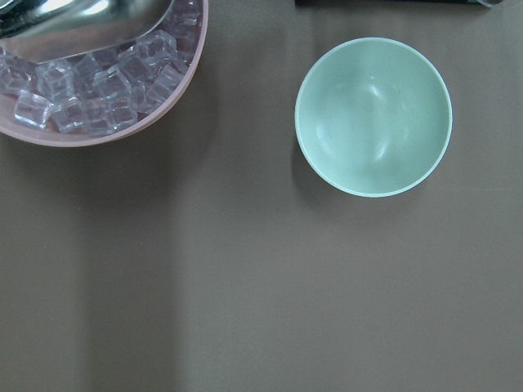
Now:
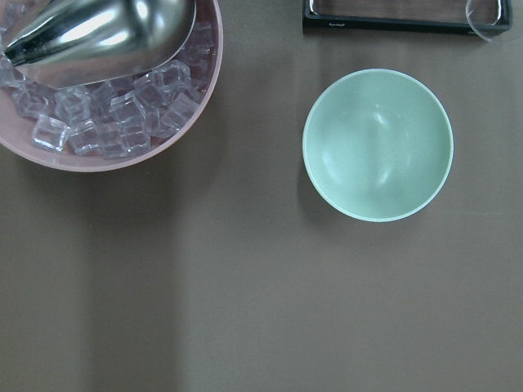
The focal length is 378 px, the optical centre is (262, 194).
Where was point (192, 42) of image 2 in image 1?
[178, 11]
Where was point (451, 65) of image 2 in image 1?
[450, 35]
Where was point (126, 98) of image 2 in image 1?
[109, 72]
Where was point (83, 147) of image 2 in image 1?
[68, 125]
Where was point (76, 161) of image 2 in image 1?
[60, 138]
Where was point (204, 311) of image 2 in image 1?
[198, 293]
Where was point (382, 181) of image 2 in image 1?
[379, 156]
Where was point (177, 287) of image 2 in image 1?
[170, 268]
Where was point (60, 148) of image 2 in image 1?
[43, 125]
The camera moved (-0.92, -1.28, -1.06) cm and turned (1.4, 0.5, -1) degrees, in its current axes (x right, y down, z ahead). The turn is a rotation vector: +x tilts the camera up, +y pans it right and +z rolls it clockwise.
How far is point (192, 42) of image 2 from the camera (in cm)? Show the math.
Same point in image 1: (178, 11)
Lens distortion: small
Without the rotation = (178, 11) rotated by (-1.4, -0.5, 1) degrees = (179, 20)
Parallax in y = 20 - 42 = -22 px
Pixels from centre = 20 - 194 = -174 px
Depth = (focal length * move down - pixels from centre * move ahead) / parallax = (378 * (-1.28) - (-174) * (-1.06)) / (-22) = (-483.84 - 184.44) / (-22) = -668.28 / (-22) = 30.4 cm
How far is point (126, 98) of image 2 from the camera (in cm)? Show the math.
Same point in image 1: (109, 72)
Lens distortion: small
Without the rotation = (109, 72) rotated by (-1.4, -0.5, 1) degrees = (108, 79)
Parallax in y = 79 - 98 = -19 px
Pixels from centre = 79 - 194 = -115 px
Depth = (focal length * move down - pixels from centre * move ahead) / parallax = (378 * (-1.28) - (-115) * (-1.06)) / (-19) = (-483.84 - 121.9) / (-19) = -605.74 / (-19) = 31.9 cm
